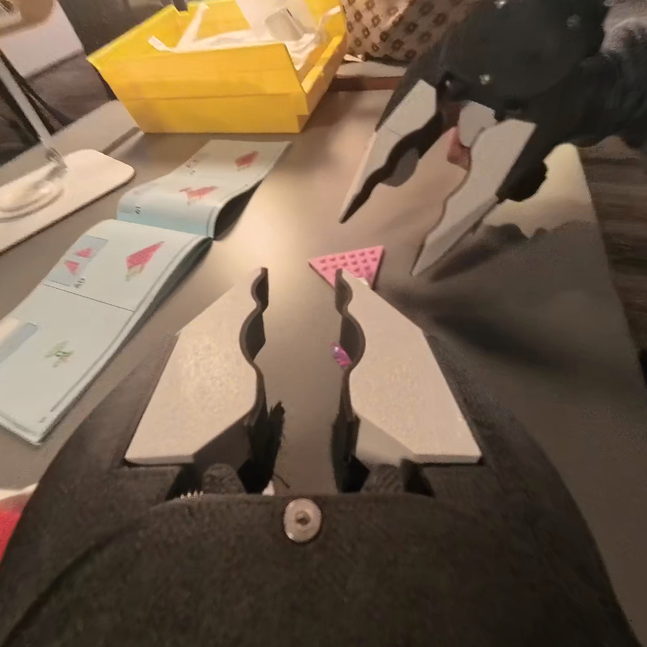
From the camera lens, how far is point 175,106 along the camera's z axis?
1.331 feet

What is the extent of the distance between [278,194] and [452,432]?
1.016 ft

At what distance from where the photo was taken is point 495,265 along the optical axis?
24.1 centimetres

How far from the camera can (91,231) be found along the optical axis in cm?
29.7

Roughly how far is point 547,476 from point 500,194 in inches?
6.61

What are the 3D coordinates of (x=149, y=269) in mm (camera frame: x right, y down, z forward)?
(-149, -48, 261)

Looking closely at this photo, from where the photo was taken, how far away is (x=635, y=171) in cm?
132.3

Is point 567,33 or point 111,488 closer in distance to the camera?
point 111,488

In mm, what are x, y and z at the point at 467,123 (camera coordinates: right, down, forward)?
(96, -135, 210)

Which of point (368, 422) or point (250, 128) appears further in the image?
point (250, 128)

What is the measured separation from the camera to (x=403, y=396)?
3.08 inches

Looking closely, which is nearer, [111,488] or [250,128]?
[111,488]

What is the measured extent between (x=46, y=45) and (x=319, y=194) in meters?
5.43

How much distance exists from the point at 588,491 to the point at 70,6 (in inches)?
111.63

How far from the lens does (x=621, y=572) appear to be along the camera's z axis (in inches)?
5.57

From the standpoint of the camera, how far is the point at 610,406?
178 mm

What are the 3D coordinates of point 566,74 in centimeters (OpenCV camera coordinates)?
(12.4, -12.9, 16.3)

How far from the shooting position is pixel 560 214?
0.868 feet

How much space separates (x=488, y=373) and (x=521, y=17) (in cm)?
19.9

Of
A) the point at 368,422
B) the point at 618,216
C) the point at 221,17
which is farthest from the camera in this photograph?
the point at 618,216

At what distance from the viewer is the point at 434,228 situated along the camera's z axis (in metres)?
0.20

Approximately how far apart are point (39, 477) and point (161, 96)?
454 mm

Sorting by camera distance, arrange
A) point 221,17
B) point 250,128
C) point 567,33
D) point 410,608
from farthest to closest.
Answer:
point 221,17, point 250,128, point 567,33, point 410,608
